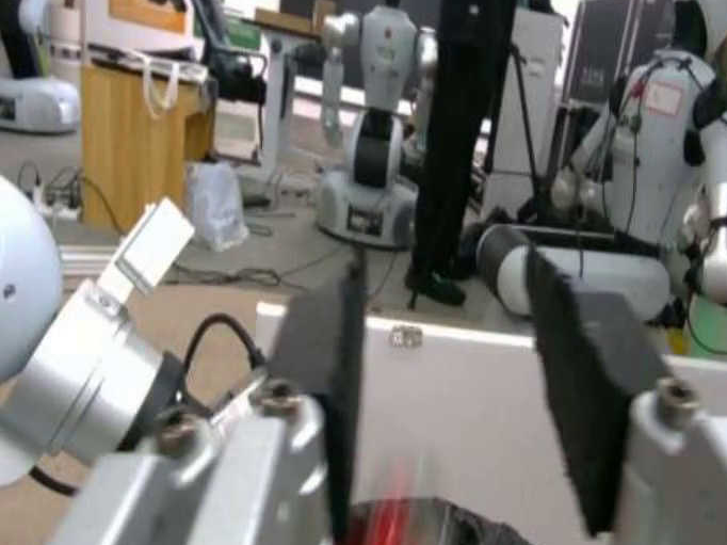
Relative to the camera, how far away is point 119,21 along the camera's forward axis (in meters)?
5.23

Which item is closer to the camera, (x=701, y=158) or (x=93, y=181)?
(x=701, y=158)

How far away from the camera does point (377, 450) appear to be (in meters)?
0.78

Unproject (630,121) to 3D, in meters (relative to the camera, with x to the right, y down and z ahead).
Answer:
(0.750, -0.320, 1.402)

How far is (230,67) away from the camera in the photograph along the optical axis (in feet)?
9.76

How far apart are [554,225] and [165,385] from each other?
1.50 metres

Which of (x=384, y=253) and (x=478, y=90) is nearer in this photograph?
(x=478, y=90)

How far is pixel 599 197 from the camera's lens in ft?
5.02

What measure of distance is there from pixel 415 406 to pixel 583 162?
109.3cm

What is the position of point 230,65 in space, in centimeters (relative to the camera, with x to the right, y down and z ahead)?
(-72.4, -85.7, 297.3)

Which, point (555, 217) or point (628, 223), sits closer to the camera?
point (628, 223)

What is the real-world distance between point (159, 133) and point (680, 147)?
1.73 metres

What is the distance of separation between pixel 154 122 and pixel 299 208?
3.179 feet

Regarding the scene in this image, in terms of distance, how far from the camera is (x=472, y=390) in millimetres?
775

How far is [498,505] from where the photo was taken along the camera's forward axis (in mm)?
824

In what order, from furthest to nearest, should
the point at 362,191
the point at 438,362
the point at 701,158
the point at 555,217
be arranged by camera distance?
the point at 362,191 → the point at 555,217 → the point at 701,158 → the point at 438,362

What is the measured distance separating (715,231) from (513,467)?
2.376ft

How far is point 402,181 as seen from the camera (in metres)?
2.57

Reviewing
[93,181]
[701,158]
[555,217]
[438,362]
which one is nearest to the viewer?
[438,362]

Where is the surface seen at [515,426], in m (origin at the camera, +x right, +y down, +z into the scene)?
(0.241, 0.182, 0.797)

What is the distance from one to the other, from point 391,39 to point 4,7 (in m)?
1.99

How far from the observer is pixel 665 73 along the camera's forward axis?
1.35 metres

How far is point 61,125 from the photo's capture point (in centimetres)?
291.1
